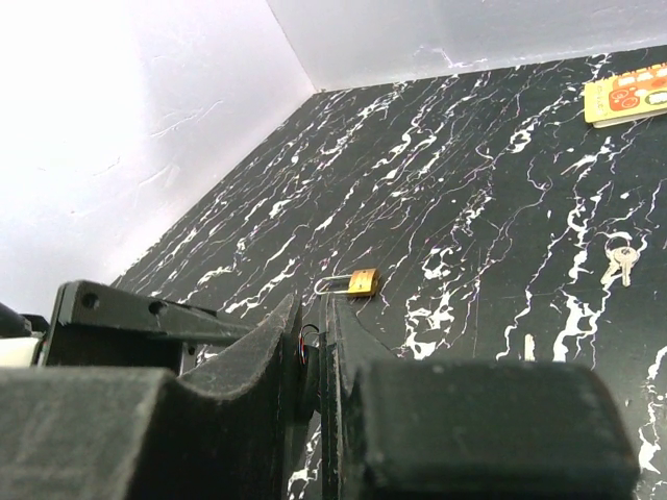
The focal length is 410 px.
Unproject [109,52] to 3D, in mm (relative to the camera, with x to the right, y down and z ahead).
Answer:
(-383, -344, 692)

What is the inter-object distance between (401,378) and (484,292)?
1.107 feet

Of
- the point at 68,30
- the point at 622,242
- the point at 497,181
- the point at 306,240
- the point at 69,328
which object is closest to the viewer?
the point at 69,328

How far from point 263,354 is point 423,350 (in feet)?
0.886

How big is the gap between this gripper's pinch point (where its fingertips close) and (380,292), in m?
0.262

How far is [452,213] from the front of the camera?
435 mm

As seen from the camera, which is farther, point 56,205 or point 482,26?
point 56,205

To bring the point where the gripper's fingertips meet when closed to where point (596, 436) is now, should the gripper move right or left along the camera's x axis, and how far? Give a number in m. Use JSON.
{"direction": "right", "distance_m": 0.028}

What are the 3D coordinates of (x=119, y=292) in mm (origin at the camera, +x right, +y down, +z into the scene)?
(-113, 20, 215)

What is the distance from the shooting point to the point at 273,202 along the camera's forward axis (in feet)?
2.144

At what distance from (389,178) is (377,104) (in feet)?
0.829

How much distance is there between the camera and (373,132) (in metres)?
0.659

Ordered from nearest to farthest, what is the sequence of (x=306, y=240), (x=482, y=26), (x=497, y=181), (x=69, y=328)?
(x=69, y=328) < (x=497, y=181) < (x=306, y=240) < (x=482, y=26)

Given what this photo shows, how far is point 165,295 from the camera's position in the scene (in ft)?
2.000

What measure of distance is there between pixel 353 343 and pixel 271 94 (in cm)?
90.0

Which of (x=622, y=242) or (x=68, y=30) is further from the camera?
(x=68, y=30)

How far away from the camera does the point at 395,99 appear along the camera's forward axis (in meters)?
0.711

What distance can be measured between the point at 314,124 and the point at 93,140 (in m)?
0.396

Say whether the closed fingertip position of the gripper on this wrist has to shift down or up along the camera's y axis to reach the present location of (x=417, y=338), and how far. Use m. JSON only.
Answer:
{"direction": "down", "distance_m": 0.054}

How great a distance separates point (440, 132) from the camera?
561mm

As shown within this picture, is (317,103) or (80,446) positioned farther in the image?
(317,103)

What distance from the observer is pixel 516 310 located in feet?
1.052

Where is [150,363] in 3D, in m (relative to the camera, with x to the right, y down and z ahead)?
(-0.099, 0.059, 0.220)

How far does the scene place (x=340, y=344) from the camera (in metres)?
0.093

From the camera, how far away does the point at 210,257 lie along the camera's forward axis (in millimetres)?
625

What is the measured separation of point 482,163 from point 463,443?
1.591ft

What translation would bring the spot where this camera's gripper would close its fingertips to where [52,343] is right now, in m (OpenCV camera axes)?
(-0.129, 0.027, 0.048)
